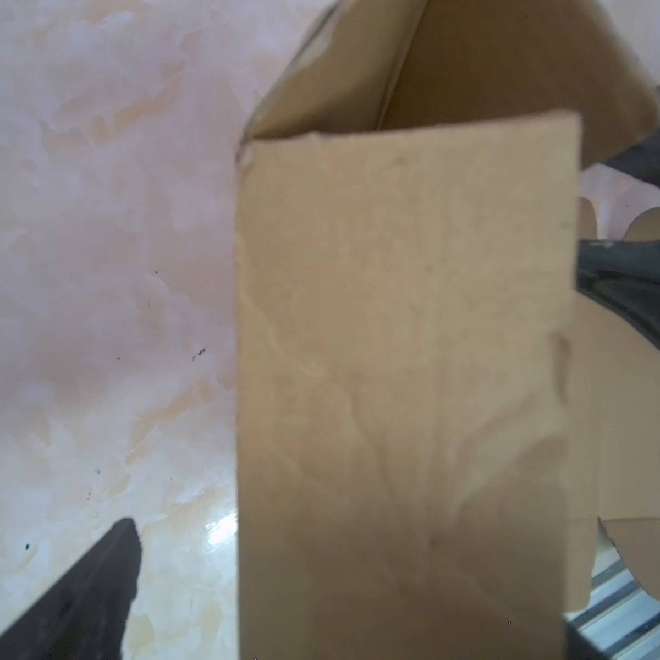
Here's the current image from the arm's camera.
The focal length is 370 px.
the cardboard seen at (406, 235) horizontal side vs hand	right
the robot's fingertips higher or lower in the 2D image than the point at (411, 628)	higher
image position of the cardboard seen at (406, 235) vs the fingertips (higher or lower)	higher
